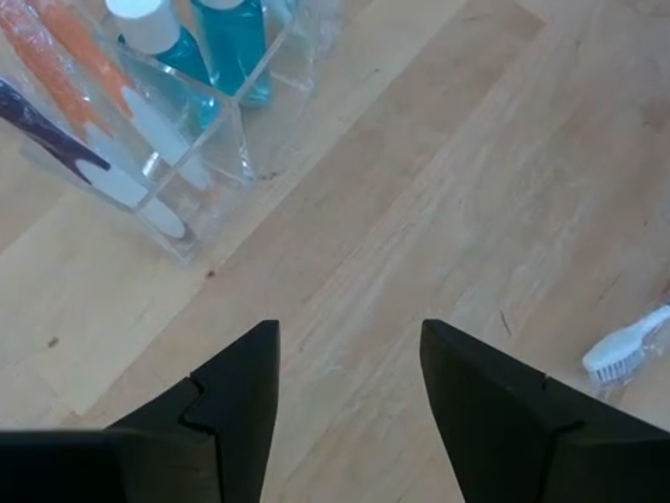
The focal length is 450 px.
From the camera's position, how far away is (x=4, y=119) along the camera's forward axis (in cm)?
14.8

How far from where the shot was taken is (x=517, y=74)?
0.281 m

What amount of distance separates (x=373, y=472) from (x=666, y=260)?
0.634 ft

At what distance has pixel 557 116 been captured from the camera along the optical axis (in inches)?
10.80

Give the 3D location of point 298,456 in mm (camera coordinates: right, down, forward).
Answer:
(-18, 96, 210)

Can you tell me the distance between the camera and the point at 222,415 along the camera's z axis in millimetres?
61

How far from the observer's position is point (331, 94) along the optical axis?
267mm

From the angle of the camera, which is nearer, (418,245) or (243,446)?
(243,446)

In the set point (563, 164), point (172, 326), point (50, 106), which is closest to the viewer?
point (50, 106)

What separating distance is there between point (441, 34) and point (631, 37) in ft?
0.395

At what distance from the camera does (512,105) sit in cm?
27.4

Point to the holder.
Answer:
(231, 148)

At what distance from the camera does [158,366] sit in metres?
0.216

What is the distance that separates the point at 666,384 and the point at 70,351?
11.70 inches

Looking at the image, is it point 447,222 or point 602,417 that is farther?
point 447,222

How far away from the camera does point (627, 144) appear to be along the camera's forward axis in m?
0.273

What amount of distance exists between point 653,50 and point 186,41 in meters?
0.284

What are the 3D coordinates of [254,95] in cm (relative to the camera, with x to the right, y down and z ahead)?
(-4.5, -8.7, 25.2)
